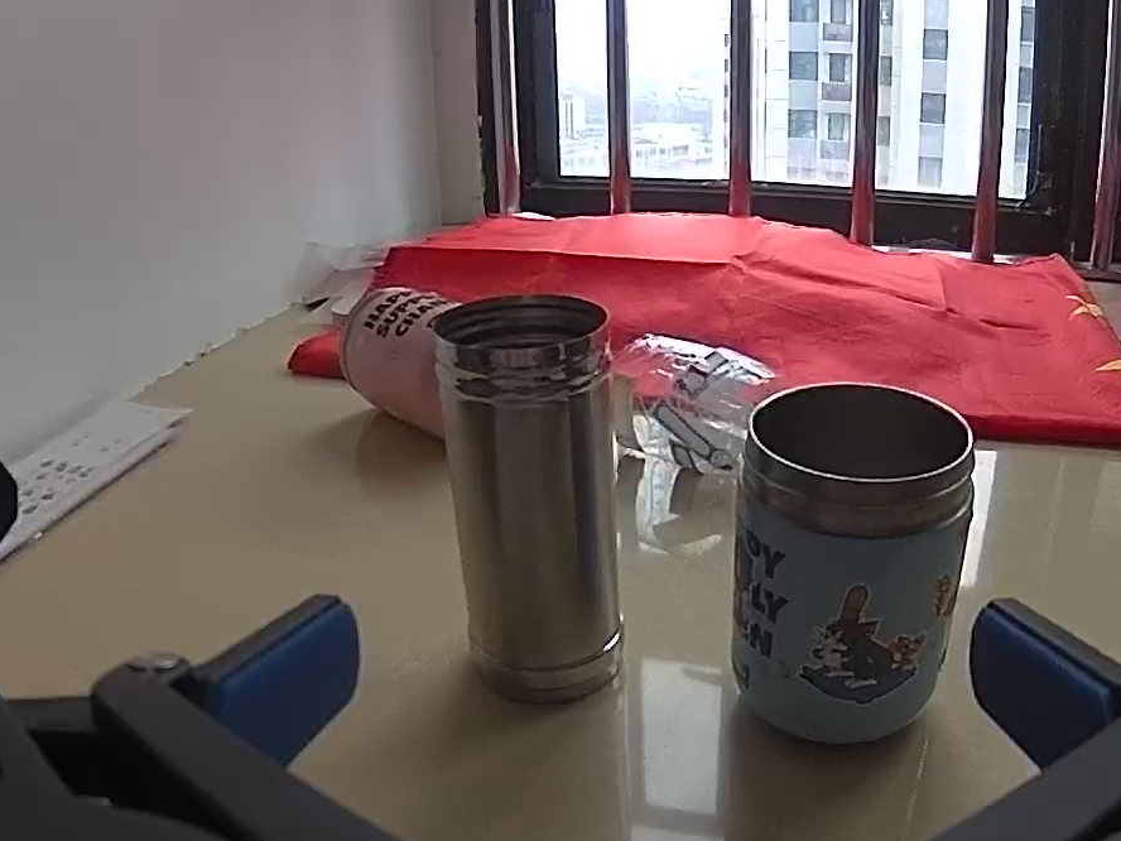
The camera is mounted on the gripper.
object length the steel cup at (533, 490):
16.0 cm
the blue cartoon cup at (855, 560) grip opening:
7.8 cm
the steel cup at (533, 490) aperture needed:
6.2 cm
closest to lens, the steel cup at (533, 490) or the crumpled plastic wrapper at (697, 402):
the steel cup
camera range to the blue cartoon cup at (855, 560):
28.9 cm
